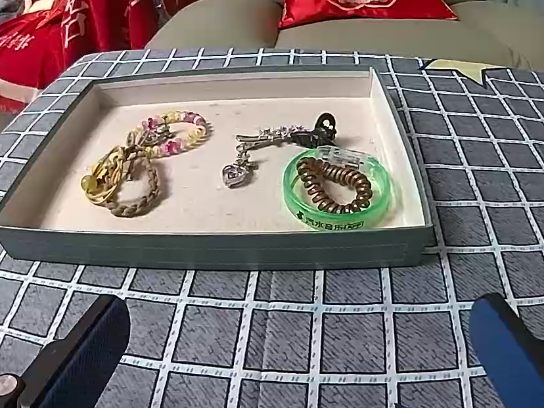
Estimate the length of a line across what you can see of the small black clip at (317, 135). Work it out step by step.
Physical size ≈ 3.3 cm
Edges: (301, 146), (336, 124)
Size in pixels = sqrt((336 - 301)^2 + (146 - 124)^2) = 41 px
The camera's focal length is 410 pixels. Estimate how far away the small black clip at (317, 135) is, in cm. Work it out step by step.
Distance from the camera = focal length * physical size / size in pixels = 410 * 3.3 / 41 = 33.0 cm
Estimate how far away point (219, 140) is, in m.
0.336
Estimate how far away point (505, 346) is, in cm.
8.3
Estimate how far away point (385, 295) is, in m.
0.223
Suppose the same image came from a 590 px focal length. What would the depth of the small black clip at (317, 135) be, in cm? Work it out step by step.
Distance from the camera = focal length * physical size / size in pixels = 590 * 3.3 / 41 = 47.5 cm
